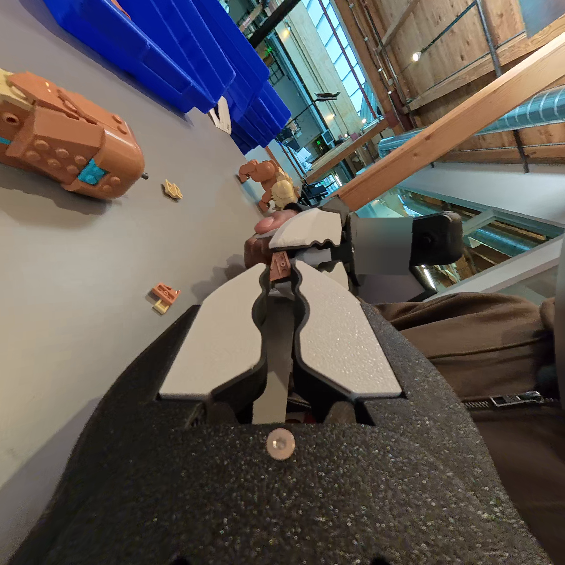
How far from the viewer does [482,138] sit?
3.794m

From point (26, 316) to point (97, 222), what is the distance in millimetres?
74

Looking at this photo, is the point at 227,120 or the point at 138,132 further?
the point at 227,120

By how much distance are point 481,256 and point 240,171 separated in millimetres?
4920

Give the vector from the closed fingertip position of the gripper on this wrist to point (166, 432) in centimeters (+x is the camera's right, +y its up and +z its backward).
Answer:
(-2.6, -4.4, 8.9)

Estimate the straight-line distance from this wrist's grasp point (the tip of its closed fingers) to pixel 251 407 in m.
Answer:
0.115

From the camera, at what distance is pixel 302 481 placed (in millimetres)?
45

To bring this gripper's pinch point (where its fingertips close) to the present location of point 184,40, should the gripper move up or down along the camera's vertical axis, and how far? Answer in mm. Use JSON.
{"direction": "up", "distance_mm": 377}

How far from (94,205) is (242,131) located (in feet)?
2.033

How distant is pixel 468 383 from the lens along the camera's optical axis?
0.759 feet

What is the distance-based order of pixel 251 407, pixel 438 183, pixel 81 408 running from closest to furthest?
pixel 81 408
pixel 251 407
pixel 438 183

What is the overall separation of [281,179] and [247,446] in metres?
0.484

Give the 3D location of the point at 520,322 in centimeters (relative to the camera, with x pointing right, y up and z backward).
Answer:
(27.0, -4.5, -26.9)

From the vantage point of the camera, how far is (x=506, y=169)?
316.0 centimetres

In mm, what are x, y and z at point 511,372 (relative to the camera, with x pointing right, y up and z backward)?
(218, -85, -226)

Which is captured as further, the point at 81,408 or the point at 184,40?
the point at 184,40

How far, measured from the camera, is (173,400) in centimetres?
6.2

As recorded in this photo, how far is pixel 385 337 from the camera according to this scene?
3.16 inches

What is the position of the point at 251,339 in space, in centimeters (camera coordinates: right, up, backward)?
(-1.1, -1.9, -7.9)

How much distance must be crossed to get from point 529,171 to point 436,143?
7.933 ft

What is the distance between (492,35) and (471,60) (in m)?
0.463

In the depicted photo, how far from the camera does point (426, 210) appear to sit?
440.0cm

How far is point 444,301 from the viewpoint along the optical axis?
0.342 metres

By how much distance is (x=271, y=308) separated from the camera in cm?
30.2

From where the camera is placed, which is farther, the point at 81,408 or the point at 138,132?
the point at 138,132

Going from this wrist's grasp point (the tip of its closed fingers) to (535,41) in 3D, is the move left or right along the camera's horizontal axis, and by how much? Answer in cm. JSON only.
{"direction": "right", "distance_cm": 228.9}

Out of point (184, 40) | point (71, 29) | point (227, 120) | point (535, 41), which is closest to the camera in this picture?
point (71, 29)
